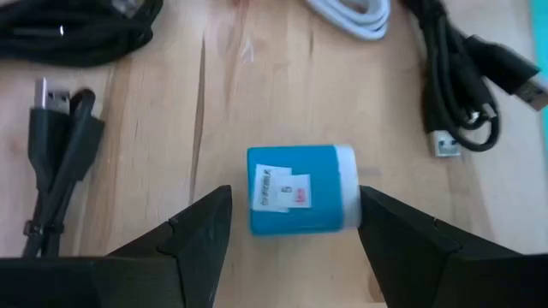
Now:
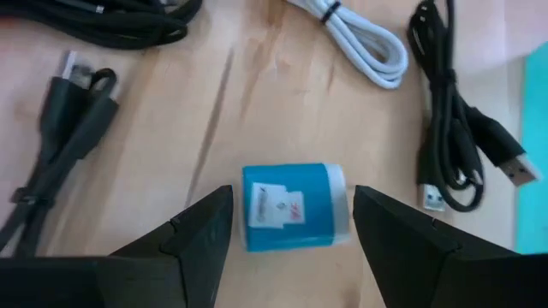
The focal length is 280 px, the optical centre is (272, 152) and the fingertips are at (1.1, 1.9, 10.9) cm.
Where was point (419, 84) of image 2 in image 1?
[409, 25]
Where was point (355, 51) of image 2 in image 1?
[331, 9]
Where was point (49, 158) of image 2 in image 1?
[47, 187]
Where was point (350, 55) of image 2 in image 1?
[326, 14]
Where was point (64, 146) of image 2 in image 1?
[57, 173]
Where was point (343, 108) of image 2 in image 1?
[331, 71]
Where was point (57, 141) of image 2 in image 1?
[51, 169]
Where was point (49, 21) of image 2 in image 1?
[22, 56]
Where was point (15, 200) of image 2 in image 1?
[27, 232]
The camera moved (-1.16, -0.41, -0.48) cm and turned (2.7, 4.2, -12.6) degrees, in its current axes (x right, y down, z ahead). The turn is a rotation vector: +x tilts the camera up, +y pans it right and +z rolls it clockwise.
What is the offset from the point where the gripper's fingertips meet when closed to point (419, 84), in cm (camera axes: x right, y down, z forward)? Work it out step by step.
Match in image 1: (409, 25)
Lens distortion: small
Without the rotation = (409, 25) rotated by (-2.7, -4.2, 12.6) degrees = (404, 73)
Disparity in x = 404 - 419 = -15 px
Pixels from centre = 404 - 272 = 132 px
Depth = (focal length × move right - pixels from centre × move ahead) / disparity = (280 × (-1.16) - 132 × (-0.48)) / (-15) = (-324.8 - (-63.36)) / (-15) = -261.44 / (-15) = 17.4 cm
Right of the camera = (x - centre x) × depth / focal length = (419 - 272) × 17.4 / 280 = 9.1 cm
Down from the camera = (y - centre y) × depth / focal length = (84 - 152) × 17.4 / 280 = -4.2 cm
Offset = (right, down, depth) - fingertips = (9.1, -4.2, 17.4) - (1.1, 1.9, 10.9) = (8.0, -6.1, 6.5) cm
Between the fingers? no
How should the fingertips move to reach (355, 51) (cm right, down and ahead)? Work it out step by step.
Match in image 1: (331, 9)
Lens distortion: small
Without the rotation = (331, 9) rotated by (-2.7, -4.2, 12.6) degrees = (336, 41)
Disparity in x = 336 - 355 = -19 px
Pixels from centre = 336 - 272 = 64 px
Depth = (focal length × move right - pixels from centre × move ahead) / disparity = (280 × (-1.16) - 64 × (-0.48)) / (-19) = (-324.8 - (-30.72)) / (-19) = -294.08 / (-19) = 15.5 cm
Right of the camera = (x - centre x) × depth / focal length = (355 - 272) × 15.5 / 280 = 4.6 cm
Down from the camera = (y - centre y) × depth / focal length = (51 - 152) × 15.5 / 280 = -5.6 cm
Offset = (right, down, depth) - fingertips = (4.6, -5.6, 15.5) - (1.1, 1.9, 10.9) = (3.5, -7.5, 4.6) cm
Between the fingers? no
